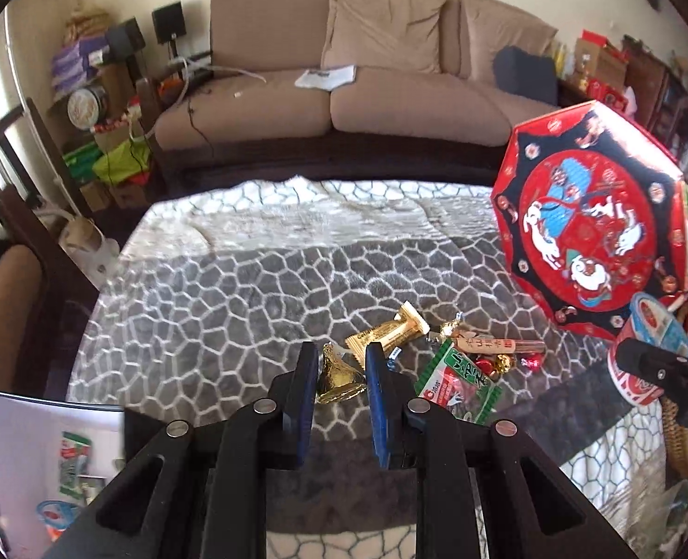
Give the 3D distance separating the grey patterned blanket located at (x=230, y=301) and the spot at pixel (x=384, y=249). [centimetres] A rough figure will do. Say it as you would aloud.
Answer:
Twenty centimetres
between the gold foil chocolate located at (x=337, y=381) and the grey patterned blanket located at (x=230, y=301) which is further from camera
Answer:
The grey patterned blanket
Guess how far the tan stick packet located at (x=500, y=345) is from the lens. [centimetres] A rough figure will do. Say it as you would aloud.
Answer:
Twenty-six centimetres
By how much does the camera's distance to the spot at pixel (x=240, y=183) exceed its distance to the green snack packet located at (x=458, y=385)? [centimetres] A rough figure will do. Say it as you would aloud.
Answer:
Seventy-one centimetres
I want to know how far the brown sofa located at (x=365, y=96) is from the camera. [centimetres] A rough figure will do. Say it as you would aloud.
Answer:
Seventy-seven centimetres
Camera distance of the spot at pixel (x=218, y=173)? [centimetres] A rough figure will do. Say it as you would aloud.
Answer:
Ninety-three centimetres
